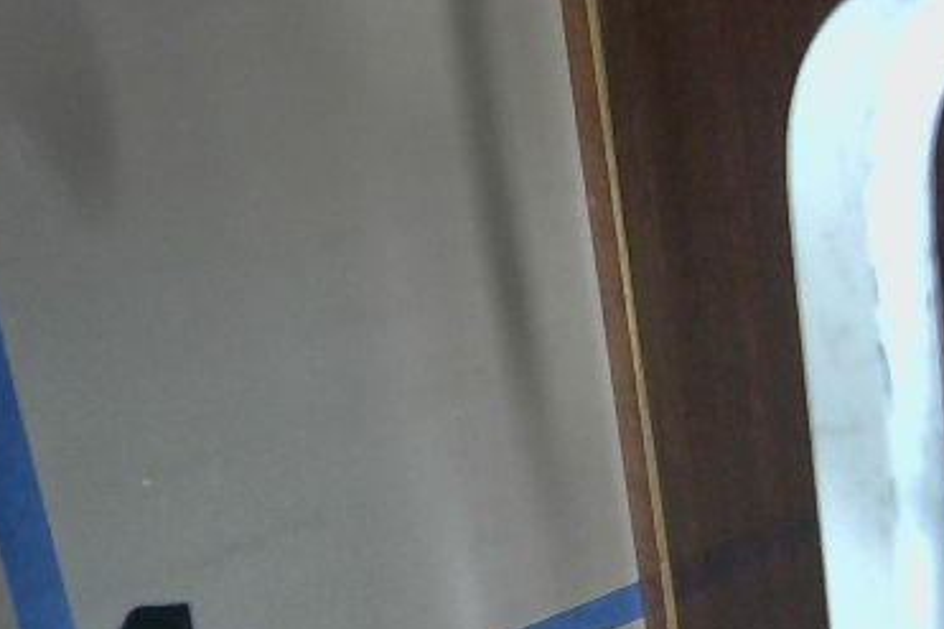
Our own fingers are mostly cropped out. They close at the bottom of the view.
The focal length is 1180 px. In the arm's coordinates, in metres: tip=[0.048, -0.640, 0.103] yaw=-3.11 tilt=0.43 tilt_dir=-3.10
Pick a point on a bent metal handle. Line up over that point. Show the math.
Bent metal handle: at (881, 67)
Going straight down, the gripper lands at: (313, 422)
Error right in the picture ≈ 0.019 m
Error up in the picture ≈ 0.074 m
Picture right, in the arm's axes = (cos(yaw), sin(yaw)) = (cos(-3.11), sin(-3.11)) = (-1.000, -0.032)
Picture up, in the arm's axes = (-sin(yaw), cos(yaw)) = (0.032, -1.000)
Move = error right × picture right + error up × picture up = 0.019 × (-1.000, -0.032) + 0.074 × (0.032, -1.000) = (-0.017, -0.075) m
Target = tip + move = (0.048, -0.640) + (-0.017, -0.075) = (0.031, -0.715) m
Length of the move = √((-0.017)² + (-0.075)²) = 0.077 m
Lined up to begin with (within 0.02 m)? 0.077 ≥ 0.02, so no
